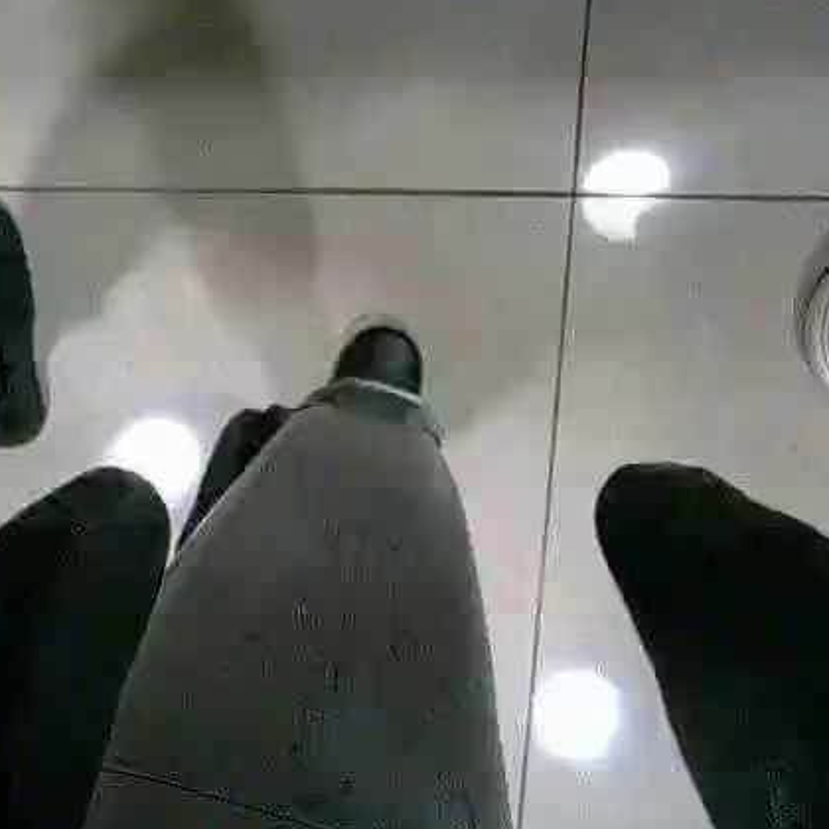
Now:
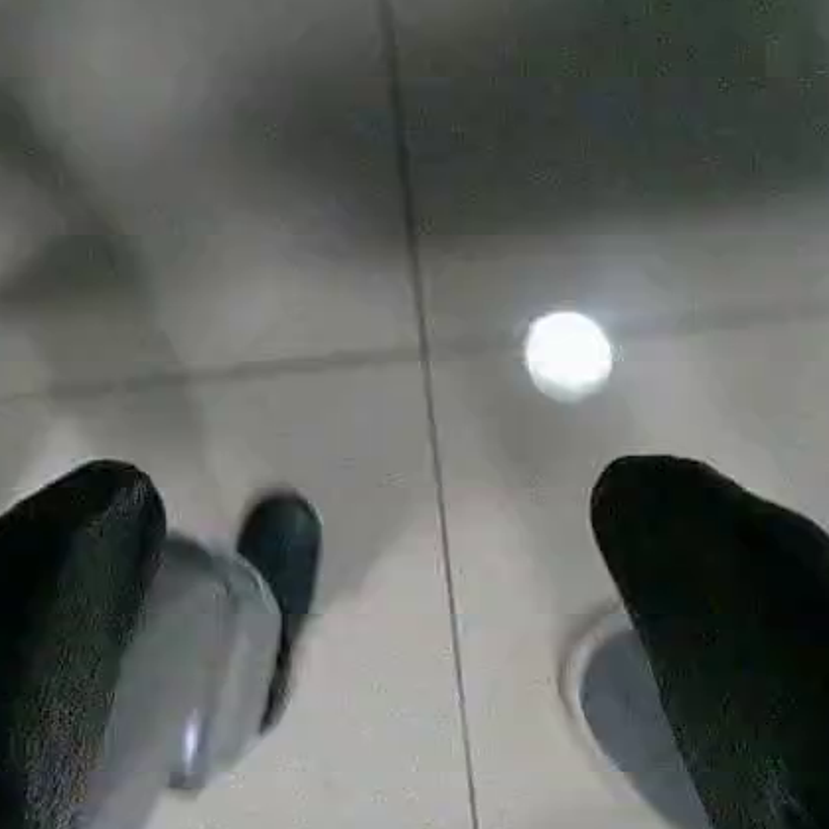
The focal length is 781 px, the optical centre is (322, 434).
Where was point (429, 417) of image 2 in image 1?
[562, 270]
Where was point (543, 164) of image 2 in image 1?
out of view
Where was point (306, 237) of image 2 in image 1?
[461, 44]
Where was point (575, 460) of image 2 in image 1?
[706, 337]
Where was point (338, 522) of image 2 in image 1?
[447, 368]
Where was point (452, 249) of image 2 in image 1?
[625, 81]
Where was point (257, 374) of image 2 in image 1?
[384, 198]
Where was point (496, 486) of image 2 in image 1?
[618, 353]
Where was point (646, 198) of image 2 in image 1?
out of view
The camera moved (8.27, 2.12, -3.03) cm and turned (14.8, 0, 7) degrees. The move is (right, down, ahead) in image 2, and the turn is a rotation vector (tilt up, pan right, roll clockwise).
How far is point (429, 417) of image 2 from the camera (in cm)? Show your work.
Same point in image 1: (562, 270)
Lens distortion: small
Corrected for the turn = (562, 270) rotated by (-14.8, 0, -7) degrees = (547, 446)
Shift in x = 547 - 429 = 118 px
Pixels from centre = 547 - 322 = 225 px
Depth = (focal length × move right - pixels from centre × move ahead) / shift = (781 × 8.27 - 225 × (-3.03)) / 118 = (6458.87 - (-681.75)) / 118 = 7140.62 / 118 = 60.5 cm
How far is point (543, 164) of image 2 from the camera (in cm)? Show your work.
Same point in image 1: out of view, so can't triangulate
Depth by eye ≈ 60.4 cm
